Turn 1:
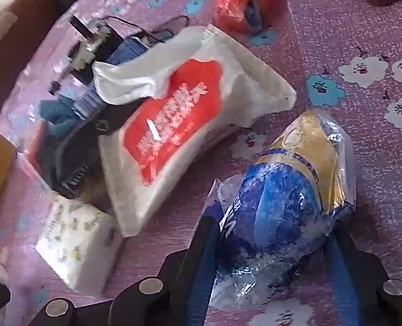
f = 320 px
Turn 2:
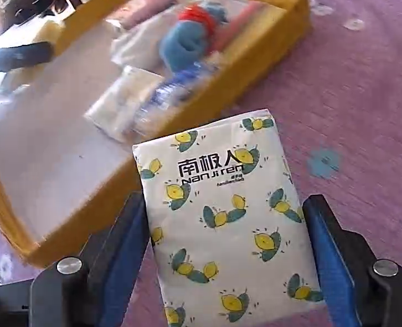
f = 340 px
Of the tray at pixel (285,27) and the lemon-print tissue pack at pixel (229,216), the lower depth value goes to the lemon-print tissue pack.
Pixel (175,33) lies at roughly 27.2 centimetres from the camera.
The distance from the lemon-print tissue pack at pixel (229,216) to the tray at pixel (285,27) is 21.1 centimetres.
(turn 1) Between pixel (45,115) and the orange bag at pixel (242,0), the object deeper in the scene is pixel (45,115).
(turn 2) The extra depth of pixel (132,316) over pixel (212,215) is 10.0 centimetres.
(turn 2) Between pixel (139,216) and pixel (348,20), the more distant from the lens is pixel (348,20).
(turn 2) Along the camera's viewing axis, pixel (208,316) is 9.9 centimetres out.
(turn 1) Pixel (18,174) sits 39.6 centimetres from the camera.
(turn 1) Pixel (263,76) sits 15.2 centimetres from the camera.
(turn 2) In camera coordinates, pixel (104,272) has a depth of 8.1 centimetres.
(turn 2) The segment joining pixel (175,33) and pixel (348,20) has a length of 16.7 centimetres.
